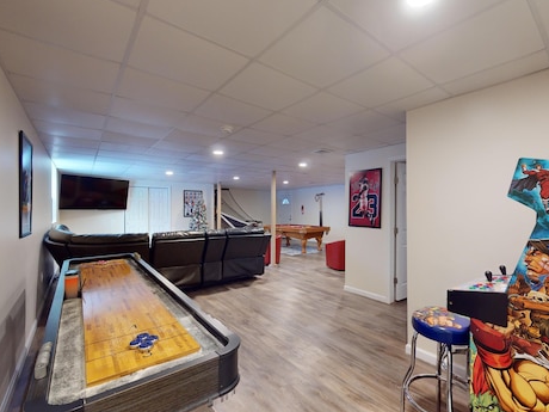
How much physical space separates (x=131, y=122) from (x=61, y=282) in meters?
1.80

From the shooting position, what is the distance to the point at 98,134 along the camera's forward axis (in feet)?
12.0

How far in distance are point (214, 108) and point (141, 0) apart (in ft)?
4.23

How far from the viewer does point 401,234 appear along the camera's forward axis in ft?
13.2

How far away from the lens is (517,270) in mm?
1151

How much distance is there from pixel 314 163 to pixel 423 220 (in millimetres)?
3274

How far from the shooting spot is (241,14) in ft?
4.57

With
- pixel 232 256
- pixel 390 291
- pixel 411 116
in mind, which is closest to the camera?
pixel 411 116

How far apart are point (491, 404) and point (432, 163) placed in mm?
1764

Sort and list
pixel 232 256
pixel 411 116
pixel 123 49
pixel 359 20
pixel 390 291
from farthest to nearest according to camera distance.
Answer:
pixel 232 256, pixel 390 291, pixel 411 116, pixel 123 49, pixel 359 20

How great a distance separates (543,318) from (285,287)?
158 inches

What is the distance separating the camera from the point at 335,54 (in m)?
1.66

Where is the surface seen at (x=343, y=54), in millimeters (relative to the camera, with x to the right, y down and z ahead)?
(435, -929, 1656)

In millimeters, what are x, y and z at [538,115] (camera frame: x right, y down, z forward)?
(1827, -624, 1709)

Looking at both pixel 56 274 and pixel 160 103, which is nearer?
pixel 160 103

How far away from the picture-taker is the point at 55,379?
0.97 meters

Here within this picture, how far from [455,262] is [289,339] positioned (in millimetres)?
1812

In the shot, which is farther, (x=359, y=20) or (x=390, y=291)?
(x=390, y=291)

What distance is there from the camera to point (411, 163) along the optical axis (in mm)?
2473

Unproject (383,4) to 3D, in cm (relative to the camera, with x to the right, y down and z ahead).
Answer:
(52, -93, 123)

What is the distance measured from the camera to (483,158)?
6.47 feet

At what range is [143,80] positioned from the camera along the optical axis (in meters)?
2.16
